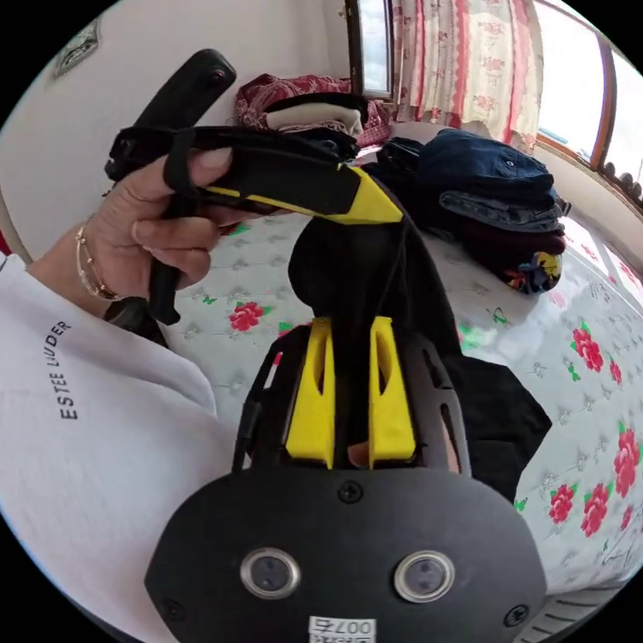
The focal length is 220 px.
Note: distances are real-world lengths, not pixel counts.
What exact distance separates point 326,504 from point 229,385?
18.80 inches

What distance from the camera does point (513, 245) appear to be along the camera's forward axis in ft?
1.552

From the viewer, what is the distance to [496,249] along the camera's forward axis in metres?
0.526

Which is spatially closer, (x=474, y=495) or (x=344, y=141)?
(x=474, y=495)

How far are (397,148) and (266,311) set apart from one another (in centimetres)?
75.8

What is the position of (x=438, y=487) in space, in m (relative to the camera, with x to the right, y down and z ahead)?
(0.029, 0.042, 0.040)

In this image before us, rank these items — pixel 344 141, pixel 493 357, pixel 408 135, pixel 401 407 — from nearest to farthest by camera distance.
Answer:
pixel 401 407 → pixel 493 357 → pixel 344 141 → pixel 408 135

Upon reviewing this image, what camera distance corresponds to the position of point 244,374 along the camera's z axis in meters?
0.471

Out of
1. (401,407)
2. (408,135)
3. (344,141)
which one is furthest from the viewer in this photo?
(408,135)

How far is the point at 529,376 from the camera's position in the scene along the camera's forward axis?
367 mm

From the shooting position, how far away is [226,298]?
626 mm

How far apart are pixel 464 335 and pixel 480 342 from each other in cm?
4.5

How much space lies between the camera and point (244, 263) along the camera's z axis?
71.9 cm

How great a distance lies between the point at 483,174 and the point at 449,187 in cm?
11.6

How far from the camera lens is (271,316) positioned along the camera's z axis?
1.843ft

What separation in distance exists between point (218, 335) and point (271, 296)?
0.180 meters

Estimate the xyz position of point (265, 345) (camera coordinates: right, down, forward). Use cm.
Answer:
(-13.6, 5.7, 51.2)

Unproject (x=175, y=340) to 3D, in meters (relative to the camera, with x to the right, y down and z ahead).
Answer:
(-0.428, 0.053, 0.557)

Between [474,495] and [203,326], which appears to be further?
[203,326]

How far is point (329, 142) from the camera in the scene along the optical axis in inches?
29.01

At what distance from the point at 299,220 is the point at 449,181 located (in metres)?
0.586

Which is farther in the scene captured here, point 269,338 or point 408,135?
point 408,135

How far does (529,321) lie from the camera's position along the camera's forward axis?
0.451m
